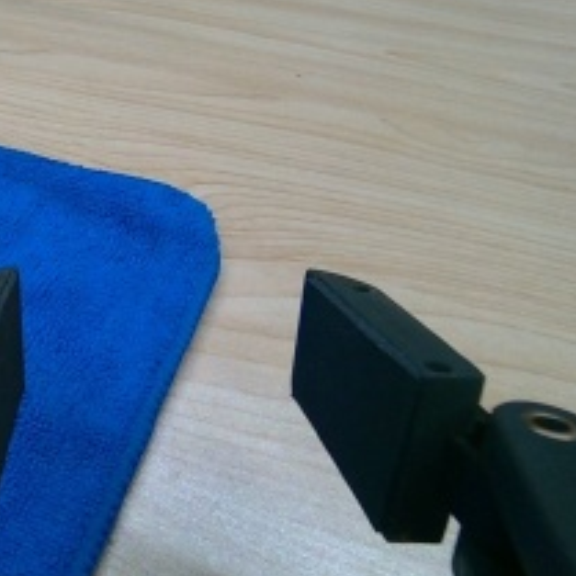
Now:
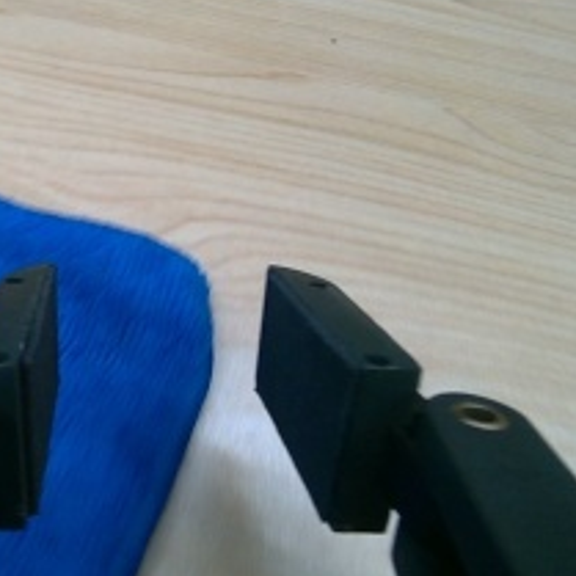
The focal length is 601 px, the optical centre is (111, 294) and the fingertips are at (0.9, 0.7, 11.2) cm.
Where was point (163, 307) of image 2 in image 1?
[183, 225]
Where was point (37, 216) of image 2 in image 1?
[87, 171]
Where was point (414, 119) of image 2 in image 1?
[359, 125]
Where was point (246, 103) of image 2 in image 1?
[235, 113]
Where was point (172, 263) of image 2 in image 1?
[187, 202]
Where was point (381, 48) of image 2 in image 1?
[333, 81]
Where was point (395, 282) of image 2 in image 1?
[346, 221]
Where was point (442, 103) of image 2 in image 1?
[378, 115]
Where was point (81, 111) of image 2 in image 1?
[111, 116]
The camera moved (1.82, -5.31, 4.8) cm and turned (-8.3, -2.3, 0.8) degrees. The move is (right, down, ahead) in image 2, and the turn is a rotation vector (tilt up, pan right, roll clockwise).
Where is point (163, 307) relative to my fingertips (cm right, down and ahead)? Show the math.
Match in image 1: (183, 225)
Lens distortion: small
Without the rotation = (183, 225) rotated by (8.3, 2.3, -0.8) degrees = (208, 133)
Shift in y = 133 − 307 = -174 px
Pixels from centre = 133 − 294 = -161 px
Depth = (focal length × move down − pixels from centre × move ahead) / shift = (601 × (-5.31) − (-161) × 4.8) / (-174) = (-3191.31 − (-772.8)) / (-174) = -2418.51 / (-174) = 13.9 cm
Right of the camera = (x − centre x) × depth / focal length = (163 − 111) × 13.9 / 601 = 1.2 cm
Down from the camera = (y − centre y) × depth / focal length = (307 − 294) × 13.9 / 601 = 0.3 cm
From the fingertips = (right, down, depth) − fingertips = (1.2, 0.3, 13.9) − (0.9, 0.7, 11.2) = (0.3, -0.4, 2.7) cm
Between the fingers? no
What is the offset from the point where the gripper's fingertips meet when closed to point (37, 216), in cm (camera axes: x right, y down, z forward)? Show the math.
Match in image 1: (87, 171)
Lens distortion: small
Without the rotation = (87, 171) rotated by (8.3, 2.3, -0.8) degrees = (108, 77)
Shift in y = 77 − 216 = -139 px
Pixels from centre = 77 − 294 = -217 px
Depth = (focal length × move down − pixels from centre × move ahead) / shift = (601 × (-5.31) − (-217) × 4.8) / (-139) = (-3191.31 − (-1041.6)) / (-139) = -2149.71 / (-139) = 15.5 cm
Right of the camera = (x − centre x) × depth / focal length = (37 − 111) × 15.5 / 601 = -1.9 cm
Down from the camera = (y − centre y) × depth / focal length = (216 − 294) × 15.5 / 601 = -2.0 cm
From the fingertips = (right, down, depth) − fingertips = (-1.9, -2.0, 15.5) − (0.9, 0.7, 11.2) = (-2.8, -2.7, 4.3) cm
Between the fingers? no
